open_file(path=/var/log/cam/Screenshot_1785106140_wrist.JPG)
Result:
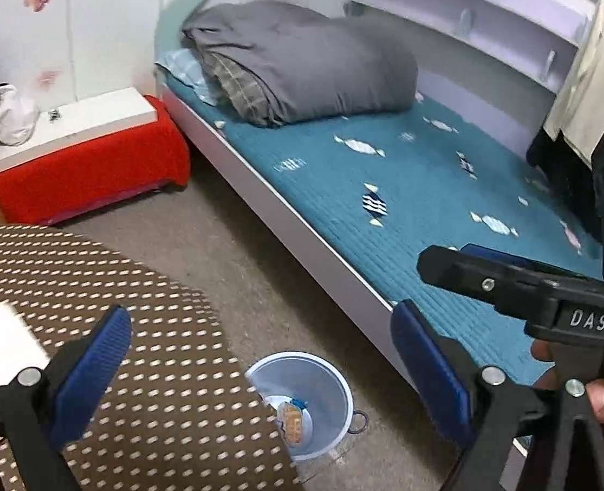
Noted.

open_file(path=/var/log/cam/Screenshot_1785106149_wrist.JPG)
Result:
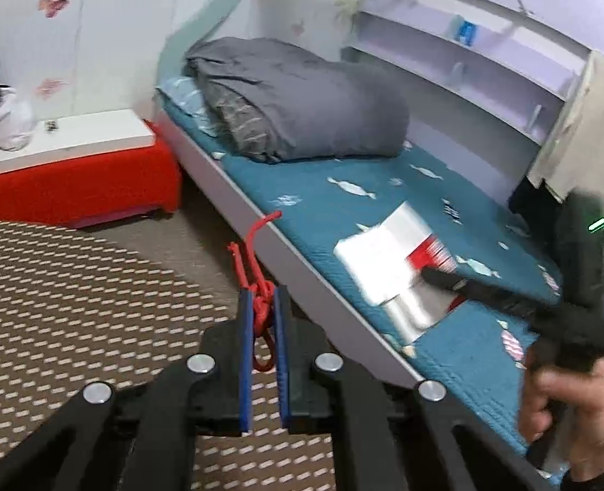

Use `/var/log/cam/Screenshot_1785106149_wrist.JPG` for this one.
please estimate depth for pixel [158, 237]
around 1.270 m
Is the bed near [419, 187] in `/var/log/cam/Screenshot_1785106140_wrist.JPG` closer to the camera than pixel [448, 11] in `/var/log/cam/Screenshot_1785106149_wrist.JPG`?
yep
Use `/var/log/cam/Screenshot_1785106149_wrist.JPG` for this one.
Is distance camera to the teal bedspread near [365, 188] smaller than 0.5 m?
nope
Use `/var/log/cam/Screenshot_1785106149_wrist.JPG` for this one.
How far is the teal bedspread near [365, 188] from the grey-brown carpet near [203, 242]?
around 0.684 m
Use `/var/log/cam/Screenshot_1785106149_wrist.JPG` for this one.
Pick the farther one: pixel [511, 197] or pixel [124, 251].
pixel [511, 197]
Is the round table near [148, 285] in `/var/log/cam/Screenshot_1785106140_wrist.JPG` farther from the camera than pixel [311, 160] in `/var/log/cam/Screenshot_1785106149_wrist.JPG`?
nope
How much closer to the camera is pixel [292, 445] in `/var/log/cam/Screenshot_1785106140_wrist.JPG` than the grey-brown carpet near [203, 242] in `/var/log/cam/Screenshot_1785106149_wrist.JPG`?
0.569 m
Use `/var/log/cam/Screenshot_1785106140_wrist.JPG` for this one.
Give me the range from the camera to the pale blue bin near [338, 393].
around 0.704 m
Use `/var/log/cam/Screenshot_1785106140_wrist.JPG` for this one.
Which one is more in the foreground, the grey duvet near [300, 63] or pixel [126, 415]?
pixel [126, 415]
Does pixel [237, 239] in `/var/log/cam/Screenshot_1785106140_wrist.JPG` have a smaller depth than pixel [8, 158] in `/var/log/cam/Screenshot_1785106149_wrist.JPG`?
nope
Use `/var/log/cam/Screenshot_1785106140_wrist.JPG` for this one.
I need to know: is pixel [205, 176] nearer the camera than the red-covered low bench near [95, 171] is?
nope
